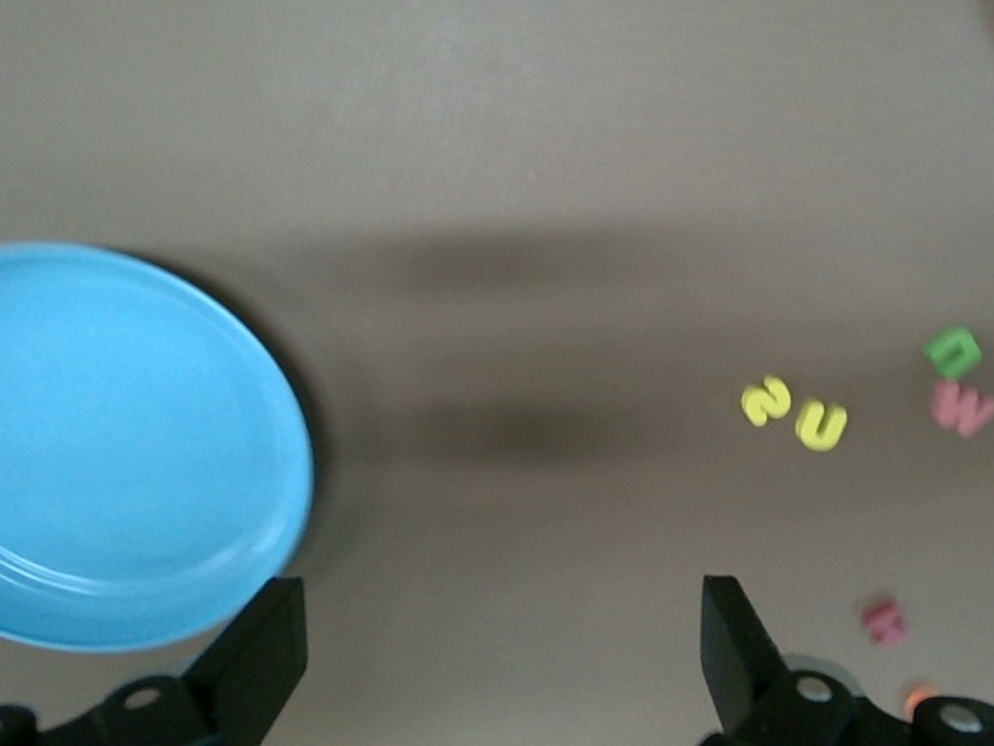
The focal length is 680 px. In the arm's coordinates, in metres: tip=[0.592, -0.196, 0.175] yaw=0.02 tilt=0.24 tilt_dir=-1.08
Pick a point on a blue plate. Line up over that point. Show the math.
Blue plate: at (150, 472)
Spot straight below the gripper: (486, 356)
Error right in the image ≈ -0.164 m
Error up in the image ≈ -0.046 m
Image right, in the arm's axes = (cos(yaw), sin(yaw)) = (cos(0.02), sin(0.02)) = (1.000, 0.020)
Image up, in the arm's axes = (-sin(yaw), cos(yaw)) = (-0.020, 1.000)
Move = error right × image right + error up × image up = -0.164 × (1.000, 0.020) + (-0.046) × (-0.020, 1.000) = (-0.163, -0.049) m
Target = tip + move = (0.592, -0.196) + (-0.163, -0.049) = (0.429, -0.245) m
Length of the move = √((-0.163)² + (-0.049)²) = 0.170 m
Lined up before moving (within 0.02 m)? 0.170 ≥ 0.02, so no
